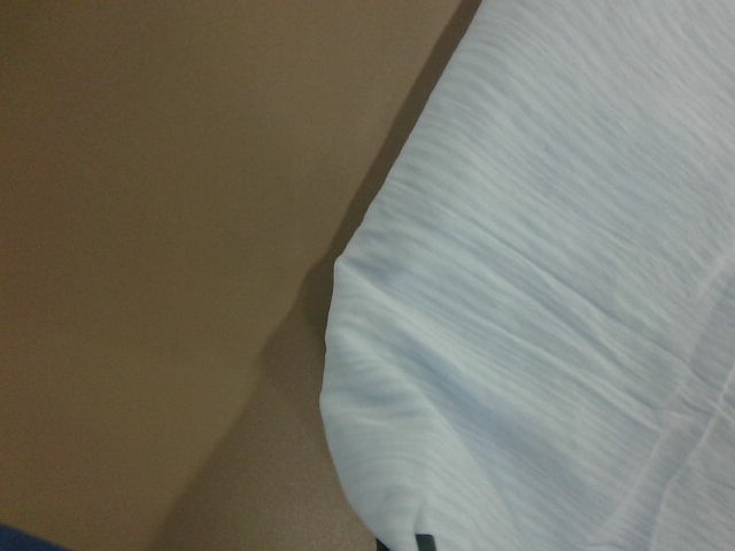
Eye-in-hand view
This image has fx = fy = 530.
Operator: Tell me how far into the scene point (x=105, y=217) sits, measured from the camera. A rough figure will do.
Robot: Around 18 cm.
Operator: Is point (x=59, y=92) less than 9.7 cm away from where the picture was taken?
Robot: no
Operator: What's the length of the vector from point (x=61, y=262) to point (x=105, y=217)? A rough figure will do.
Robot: About 2 cm apart.
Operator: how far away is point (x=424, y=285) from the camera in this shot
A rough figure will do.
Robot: It's 20 cm away.
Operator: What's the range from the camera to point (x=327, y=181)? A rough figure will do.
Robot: Maybe 20 cm.
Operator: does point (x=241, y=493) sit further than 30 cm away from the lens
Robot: no
